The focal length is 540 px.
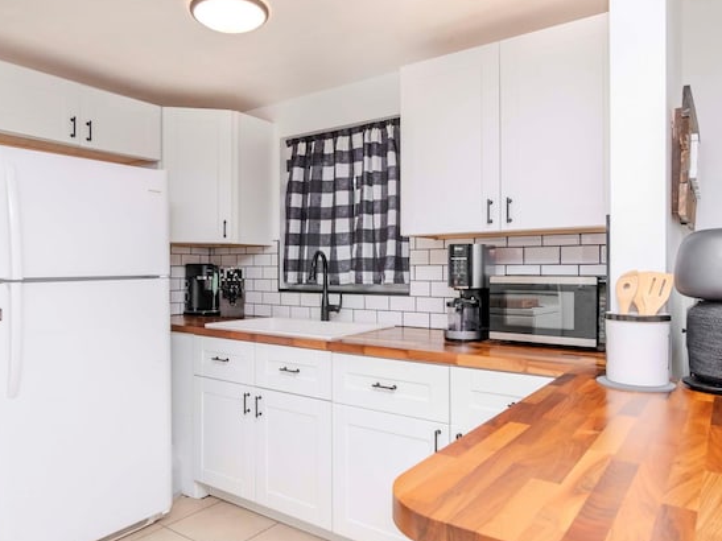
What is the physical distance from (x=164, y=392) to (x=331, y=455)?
2.95 feet

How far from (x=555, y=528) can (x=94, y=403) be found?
219cm

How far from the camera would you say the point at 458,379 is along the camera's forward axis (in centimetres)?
200

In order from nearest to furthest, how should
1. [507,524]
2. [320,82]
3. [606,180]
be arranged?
[507,524] → [606,180] → [320,82]

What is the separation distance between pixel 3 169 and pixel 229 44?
114 centimetres

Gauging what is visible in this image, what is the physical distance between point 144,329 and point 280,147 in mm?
1514

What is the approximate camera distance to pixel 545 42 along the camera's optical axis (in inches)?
85.0

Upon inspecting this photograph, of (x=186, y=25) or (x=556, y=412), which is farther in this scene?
(x=186, y=25)

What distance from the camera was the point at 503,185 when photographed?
7.41ft

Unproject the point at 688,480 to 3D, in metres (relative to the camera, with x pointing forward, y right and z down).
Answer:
(0.75, 0.45, 0.29)

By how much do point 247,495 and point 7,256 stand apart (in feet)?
5.03

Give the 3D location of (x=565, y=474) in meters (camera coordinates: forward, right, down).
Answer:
(0.77, 0.29, 0.29)

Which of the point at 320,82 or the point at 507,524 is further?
the point at 320,82

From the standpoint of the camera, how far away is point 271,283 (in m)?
3.46

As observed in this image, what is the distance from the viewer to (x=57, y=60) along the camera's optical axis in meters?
2.63

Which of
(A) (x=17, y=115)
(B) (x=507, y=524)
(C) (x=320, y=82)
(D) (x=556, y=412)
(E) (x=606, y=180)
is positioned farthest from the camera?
(C) (x=320, y=82)

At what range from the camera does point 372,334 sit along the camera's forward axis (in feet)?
8.46

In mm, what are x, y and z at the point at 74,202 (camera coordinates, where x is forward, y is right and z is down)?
(2207, -1194, -283)

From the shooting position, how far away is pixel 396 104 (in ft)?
9.62

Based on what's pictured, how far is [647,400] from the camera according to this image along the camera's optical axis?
1.21m

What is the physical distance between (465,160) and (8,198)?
1828 millimetres

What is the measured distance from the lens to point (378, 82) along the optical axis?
9.80ft

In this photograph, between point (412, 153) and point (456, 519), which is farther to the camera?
point (412, 153)
